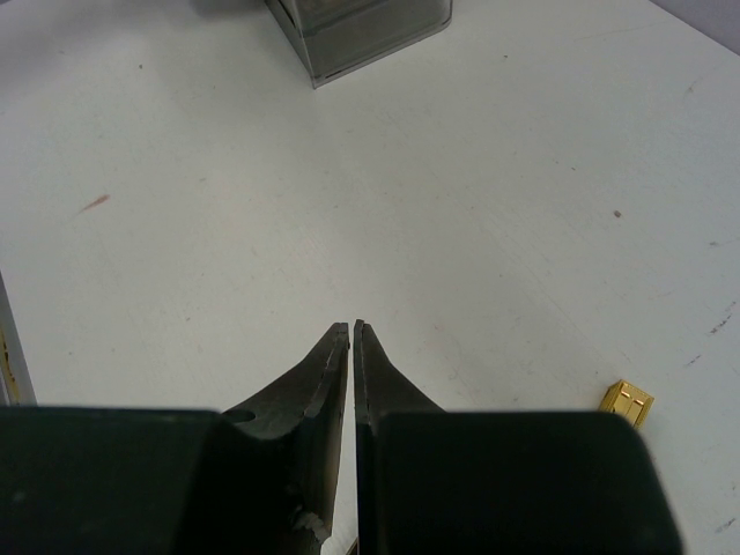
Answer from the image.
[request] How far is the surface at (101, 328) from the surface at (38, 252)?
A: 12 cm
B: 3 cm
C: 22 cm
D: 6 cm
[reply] A
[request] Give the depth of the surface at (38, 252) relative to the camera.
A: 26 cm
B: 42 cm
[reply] B
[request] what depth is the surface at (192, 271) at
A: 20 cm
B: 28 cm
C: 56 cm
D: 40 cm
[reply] D
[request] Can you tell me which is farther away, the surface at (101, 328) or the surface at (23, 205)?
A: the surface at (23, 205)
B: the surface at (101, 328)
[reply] A
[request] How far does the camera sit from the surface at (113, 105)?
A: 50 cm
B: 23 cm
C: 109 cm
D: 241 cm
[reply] A
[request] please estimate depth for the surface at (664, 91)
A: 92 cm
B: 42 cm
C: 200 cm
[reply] B
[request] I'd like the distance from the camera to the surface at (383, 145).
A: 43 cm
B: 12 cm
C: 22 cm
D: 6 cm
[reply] A
